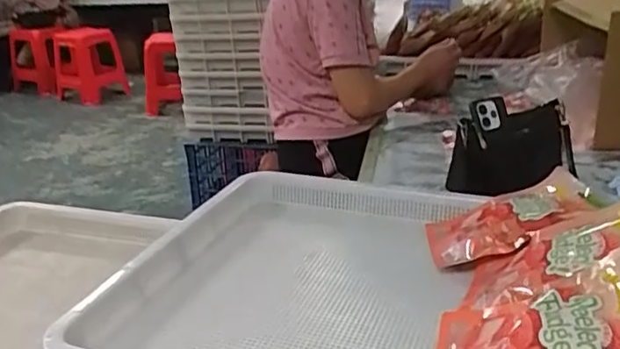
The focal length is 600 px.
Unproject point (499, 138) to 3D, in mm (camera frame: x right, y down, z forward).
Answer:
(329, -62, 1036)

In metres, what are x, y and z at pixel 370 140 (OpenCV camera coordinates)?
(0.134, -0.075, 1.324)

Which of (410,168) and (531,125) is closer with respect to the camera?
(531,125)

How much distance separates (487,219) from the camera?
0.797 m

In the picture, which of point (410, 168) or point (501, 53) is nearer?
point (410, 168)

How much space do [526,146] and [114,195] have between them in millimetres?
2193

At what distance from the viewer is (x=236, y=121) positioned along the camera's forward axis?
6.535 feet

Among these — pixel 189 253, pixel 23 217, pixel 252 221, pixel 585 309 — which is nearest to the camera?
pixel 585 309

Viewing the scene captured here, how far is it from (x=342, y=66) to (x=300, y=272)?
651mm

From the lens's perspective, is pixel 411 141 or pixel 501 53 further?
pixel 501 53

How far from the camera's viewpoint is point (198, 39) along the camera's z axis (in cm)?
181.8

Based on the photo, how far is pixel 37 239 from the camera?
3.492 ft

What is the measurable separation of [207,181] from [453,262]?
1.565 meters

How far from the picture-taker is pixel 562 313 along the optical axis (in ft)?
1.739

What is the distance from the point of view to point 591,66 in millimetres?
1215

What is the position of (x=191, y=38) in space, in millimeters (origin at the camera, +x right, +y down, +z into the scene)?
(-360, -416, 1817)

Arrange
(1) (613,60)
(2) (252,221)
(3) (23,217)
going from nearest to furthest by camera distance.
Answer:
1. (2) (252,221)
2. (3) (23,217)
3. (1) (613,60)

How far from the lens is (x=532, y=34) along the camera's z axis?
1951 millimetres

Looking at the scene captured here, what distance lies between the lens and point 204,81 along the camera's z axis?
1.907 metres

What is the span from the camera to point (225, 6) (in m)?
1.763

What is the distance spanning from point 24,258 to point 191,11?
986mm

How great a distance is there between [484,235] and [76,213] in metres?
0.706

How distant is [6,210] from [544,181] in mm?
909
